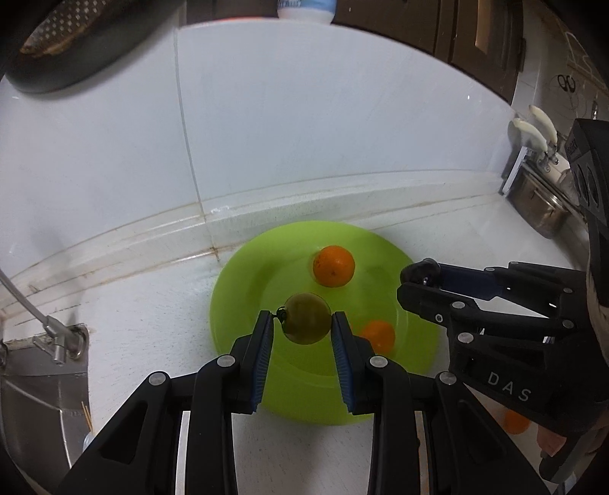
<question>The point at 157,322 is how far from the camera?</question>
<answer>198 mm</answer>
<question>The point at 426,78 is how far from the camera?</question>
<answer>199 mm</answer>
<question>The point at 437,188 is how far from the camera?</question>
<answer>346 mm</answer>
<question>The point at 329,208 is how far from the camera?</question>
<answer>291 mm</answer>
